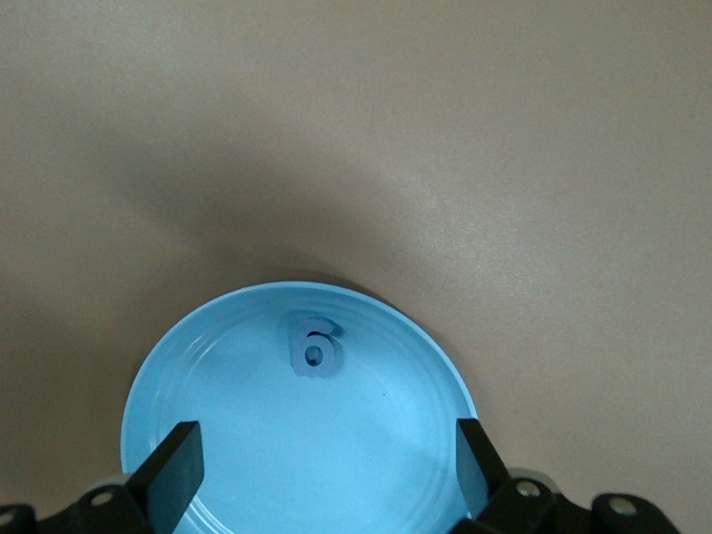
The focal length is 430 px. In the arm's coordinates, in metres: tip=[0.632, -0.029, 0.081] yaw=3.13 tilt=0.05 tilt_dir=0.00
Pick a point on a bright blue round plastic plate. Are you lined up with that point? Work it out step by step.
Bright blue round plastic plate: at (335, 444)
Spot straight below the gripper: (345, 357)
Gap right in the picture ≈ -0.006 m
Gap up in the picture ≈ -0.052 m
Picture right, in the arm's axes = (cos(yaw), sin(yaw)) = (cos(3.13), sin(3.13)) = (-1.000, 0.012)
Picture up, in the arm's axes = (-sin(yaw), cos(yaw)) = (-0.012, -1.000)
Move = gap right · picture right + gap up · picture up = -0.006 · (-1.000, 0.012) + (-0.052) · (-0.012, -1.000) = (0.007, 0.052) m
New position = tip + move = (0.632, -0.029) + (0.007, 0.052) = (0.639, 0.023) m
Length of the move = √(0.007² + 0.052²) = 0.052 m
Lined up (within 0.02 m)? 0.052 ≥ 0.02, so no
